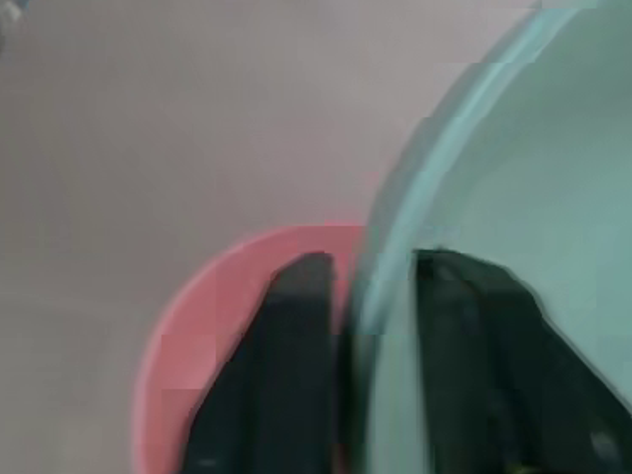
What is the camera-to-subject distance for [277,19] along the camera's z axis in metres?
0.344

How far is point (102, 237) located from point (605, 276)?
177mm

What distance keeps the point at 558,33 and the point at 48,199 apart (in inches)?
8.16

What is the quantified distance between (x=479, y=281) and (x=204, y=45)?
267mm

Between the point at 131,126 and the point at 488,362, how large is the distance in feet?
0.759

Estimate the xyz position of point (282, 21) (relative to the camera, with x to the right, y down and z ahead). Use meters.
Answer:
(-0.017, -0.113, 0.345)

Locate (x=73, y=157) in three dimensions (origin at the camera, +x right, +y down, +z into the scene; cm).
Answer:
(-9.3, -3.1, 25.6)

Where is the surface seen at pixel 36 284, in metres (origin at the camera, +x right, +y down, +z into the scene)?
(-0.093, 0.016, 0.224)

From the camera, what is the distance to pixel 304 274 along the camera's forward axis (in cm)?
7.9

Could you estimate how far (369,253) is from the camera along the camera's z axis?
0.083 metres

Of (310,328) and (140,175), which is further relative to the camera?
(140,175)

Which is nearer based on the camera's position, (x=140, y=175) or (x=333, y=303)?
(x=333, y=303)

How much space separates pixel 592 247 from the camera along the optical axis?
0.385 ft

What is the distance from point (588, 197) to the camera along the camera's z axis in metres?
0.113

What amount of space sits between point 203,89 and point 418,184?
0.771 feet

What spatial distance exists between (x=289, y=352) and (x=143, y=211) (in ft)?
0.638

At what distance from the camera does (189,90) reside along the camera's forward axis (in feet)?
0.969

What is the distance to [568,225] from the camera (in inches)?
4.47

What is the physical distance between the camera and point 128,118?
0.275 meters

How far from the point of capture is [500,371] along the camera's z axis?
69mm
